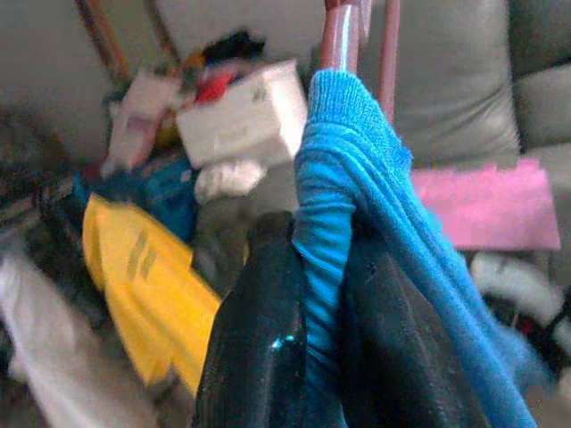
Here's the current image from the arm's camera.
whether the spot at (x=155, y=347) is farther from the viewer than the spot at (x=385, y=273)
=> Yep
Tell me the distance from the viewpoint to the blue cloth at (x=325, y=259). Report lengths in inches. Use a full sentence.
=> The z-distance from the camera to the blue cloth at (x=325, y=259) is 2.9 inches.
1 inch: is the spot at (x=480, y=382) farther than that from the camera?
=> Yep
